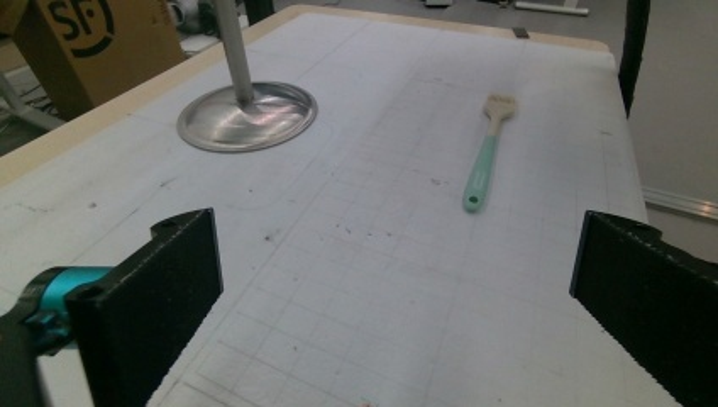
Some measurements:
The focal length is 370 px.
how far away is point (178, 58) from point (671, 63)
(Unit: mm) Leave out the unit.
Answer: 2421
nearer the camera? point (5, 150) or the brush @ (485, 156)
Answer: brush @ (485, 156)
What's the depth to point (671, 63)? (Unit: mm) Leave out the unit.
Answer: 1872
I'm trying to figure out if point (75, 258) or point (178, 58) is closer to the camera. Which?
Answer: point (75, 258)
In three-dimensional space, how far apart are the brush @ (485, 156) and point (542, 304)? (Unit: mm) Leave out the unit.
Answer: 151
